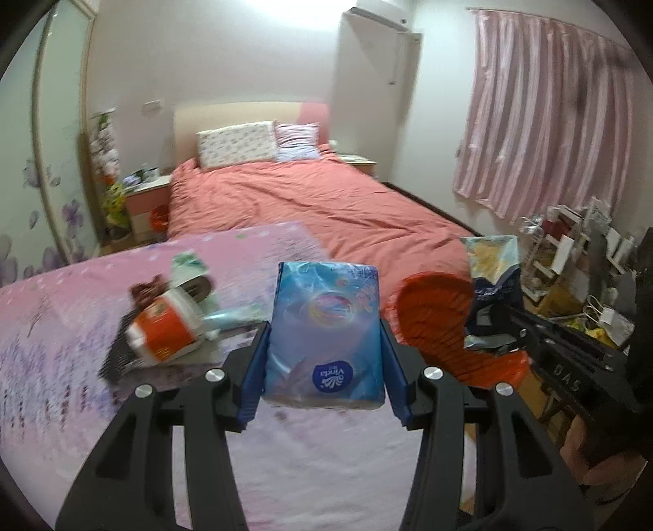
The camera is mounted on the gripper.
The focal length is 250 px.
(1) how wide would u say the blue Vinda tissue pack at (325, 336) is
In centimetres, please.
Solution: 4.6 centimetres
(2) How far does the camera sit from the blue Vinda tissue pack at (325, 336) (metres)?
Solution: 0.100 metres
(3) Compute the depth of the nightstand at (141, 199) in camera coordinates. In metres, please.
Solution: 1.564 metres
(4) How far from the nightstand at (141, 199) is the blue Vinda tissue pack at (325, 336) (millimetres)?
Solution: 2151 millimetres
